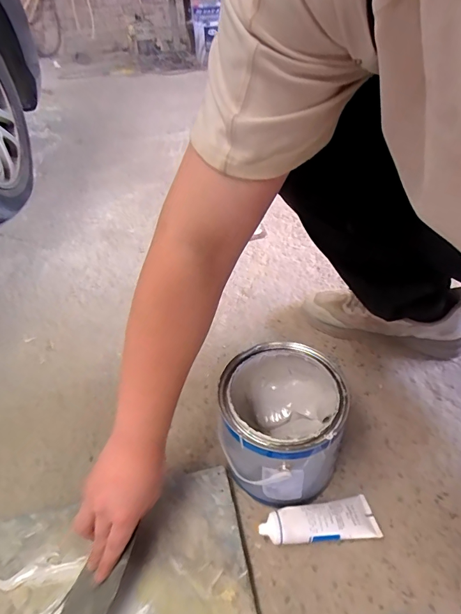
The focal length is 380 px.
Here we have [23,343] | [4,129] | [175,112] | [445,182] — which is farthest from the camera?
[175,112]

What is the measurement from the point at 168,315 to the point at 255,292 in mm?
445

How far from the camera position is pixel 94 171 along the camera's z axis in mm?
1406

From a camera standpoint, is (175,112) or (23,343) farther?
(175,112)

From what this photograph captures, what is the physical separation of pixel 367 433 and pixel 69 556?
43.5cm

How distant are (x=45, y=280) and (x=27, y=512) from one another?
0.539m

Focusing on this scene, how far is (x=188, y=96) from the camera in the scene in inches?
88.54

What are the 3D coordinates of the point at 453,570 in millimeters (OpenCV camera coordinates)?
(260, 308, 444)

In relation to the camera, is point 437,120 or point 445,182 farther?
point 445,182

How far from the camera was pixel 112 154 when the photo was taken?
5.062 feet

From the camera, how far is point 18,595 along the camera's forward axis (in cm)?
44.5

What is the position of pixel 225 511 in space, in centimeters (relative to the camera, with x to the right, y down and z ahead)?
(-0.7, 26.4, 49.1)

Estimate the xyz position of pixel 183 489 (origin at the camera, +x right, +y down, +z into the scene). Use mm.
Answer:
(-63, 246, 512)

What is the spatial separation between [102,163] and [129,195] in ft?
1.121

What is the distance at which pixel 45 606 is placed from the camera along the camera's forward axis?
43.5 cm

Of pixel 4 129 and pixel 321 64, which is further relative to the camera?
pixel 4 129

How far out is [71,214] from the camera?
3.816 feet

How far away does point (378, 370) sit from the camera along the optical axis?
65.0 cm

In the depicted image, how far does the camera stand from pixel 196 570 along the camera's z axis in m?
0.446

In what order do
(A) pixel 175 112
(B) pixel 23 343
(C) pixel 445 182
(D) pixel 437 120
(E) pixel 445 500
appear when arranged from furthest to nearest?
(A) pixel 175 112, (B) pixel 23 343, (E) pixel 445 500, (C) pixel 445 182, (D) pixel 437 120

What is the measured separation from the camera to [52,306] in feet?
2.730

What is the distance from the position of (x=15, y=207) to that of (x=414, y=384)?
3.928 ft

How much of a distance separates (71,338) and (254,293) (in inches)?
15.21
